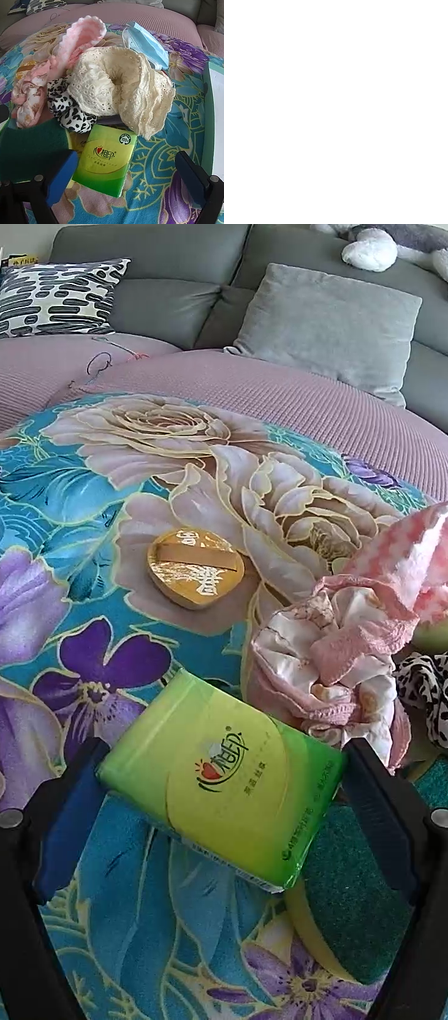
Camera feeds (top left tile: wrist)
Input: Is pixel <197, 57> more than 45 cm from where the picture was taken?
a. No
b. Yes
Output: a
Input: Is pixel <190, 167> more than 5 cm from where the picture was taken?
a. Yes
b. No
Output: a
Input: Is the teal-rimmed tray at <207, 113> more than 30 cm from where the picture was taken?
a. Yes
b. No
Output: b
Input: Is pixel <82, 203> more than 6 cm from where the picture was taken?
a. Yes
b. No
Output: a
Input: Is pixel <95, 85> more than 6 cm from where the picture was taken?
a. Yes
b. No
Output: a
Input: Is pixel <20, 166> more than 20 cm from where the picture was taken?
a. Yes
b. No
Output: b
